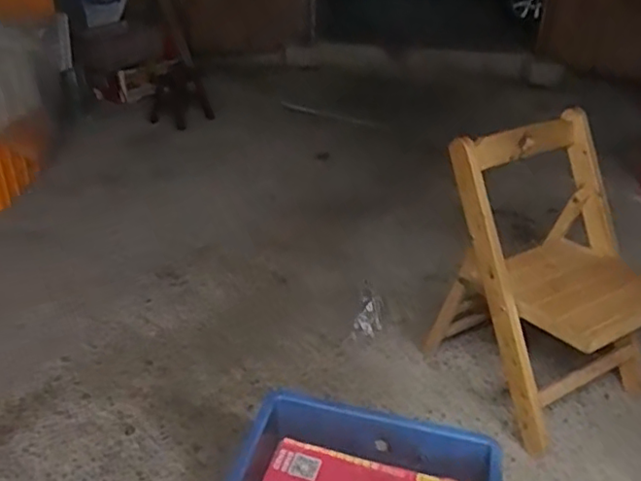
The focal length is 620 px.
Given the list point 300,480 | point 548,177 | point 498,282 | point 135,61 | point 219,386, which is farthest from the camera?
point 135,61

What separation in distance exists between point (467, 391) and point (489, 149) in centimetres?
52.8

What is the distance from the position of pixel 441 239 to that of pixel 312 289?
551 millimetres

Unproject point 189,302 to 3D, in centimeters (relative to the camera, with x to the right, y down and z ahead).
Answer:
(-33.2, 15.8, 155.6)

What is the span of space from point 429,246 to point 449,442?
118.6 cm

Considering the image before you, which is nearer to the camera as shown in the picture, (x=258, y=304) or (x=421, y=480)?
(x=421, y=480)

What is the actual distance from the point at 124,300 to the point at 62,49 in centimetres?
122.8

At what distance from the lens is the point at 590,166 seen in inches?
50.78

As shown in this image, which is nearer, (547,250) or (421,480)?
(421,480)

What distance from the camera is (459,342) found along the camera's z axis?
4.773 feet

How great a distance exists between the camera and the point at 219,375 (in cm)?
135.4

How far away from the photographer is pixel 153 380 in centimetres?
134.0

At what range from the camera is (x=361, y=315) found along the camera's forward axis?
4.818ft

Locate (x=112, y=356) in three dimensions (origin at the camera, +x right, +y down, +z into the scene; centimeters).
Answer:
(-47.8, 26.5, 139.5)

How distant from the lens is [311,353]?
4.660ft

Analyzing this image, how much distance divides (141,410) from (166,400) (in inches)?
2.52

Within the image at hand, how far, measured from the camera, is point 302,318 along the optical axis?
4.868ft

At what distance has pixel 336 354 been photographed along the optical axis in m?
1.42

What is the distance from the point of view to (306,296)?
5.047ft

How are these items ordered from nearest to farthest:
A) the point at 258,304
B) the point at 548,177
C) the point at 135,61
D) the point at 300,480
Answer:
the point at 300,480, the point at 258,304, the point at 548,177, the point at 135,61

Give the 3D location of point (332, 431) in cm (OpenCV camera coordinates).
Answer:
(1.5, 24.1, 78.8)

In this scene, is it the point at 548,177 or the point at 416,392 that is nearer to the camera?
the point at 416,392

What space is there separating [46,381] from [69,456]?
0.24 m
